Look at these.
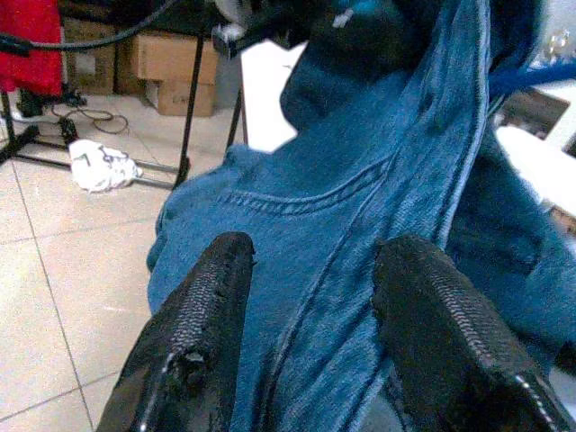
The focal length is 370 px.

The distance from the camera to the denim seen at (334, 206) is 15.4 centimeters.
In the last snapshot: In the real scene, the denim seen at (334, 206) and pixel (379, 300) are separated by 6.8 centimeters, point to point.
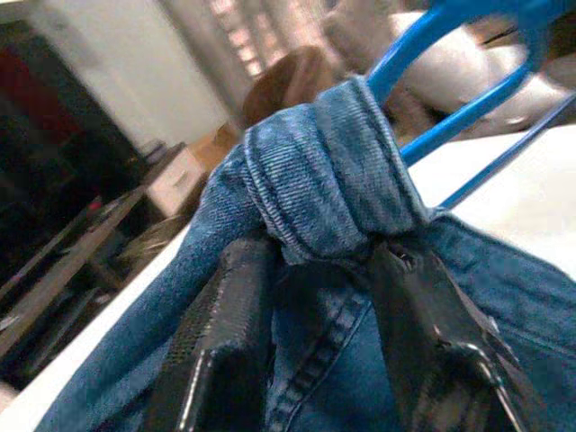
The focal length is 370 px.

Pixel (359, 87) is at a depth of 8.0 centimeters.
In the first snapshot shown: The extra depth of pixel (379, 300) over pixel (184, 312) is 2.7 centimeters.
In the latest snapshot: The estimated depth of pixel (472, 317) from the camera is 6.3 centimeters.
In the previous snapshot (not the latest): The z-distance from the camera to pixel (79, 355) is 85.7 centimeters.
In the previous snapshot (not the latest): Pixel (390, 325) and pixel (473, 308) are 2.6 centimeters apart.
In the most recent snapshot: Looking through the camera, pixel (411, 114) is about 92.0 centimeters away.
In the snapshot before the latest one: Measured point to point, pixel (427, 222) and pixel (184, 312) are 7.2 centimeters apart.
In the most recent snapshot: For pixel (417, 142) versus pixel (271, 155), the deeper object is pixel (417, 142).
